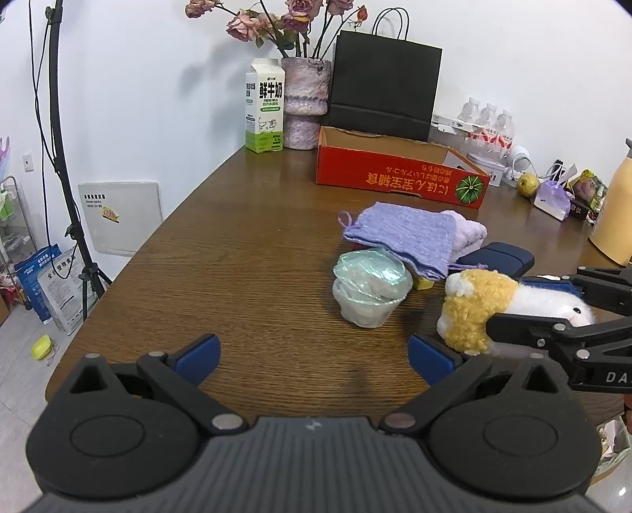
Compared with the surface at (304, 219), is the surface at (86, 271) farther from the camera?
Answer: Yep
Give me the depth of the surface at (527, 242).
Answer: Approx. 0.417m
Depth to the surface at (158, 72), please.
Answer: Approx. 0.668m
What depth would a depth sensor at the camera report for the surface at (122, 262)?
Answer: Approx. 1.088m
